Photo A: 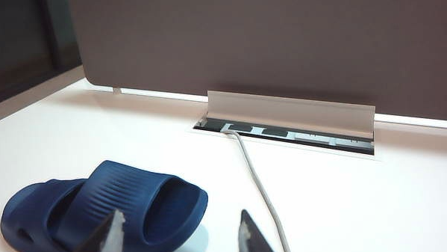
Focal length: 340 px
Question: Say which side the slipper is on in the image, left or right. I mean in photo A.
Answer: left

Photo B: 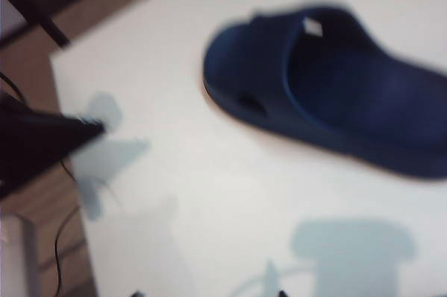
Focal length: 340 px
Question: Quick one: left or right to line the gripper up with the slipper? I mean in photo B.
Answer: right

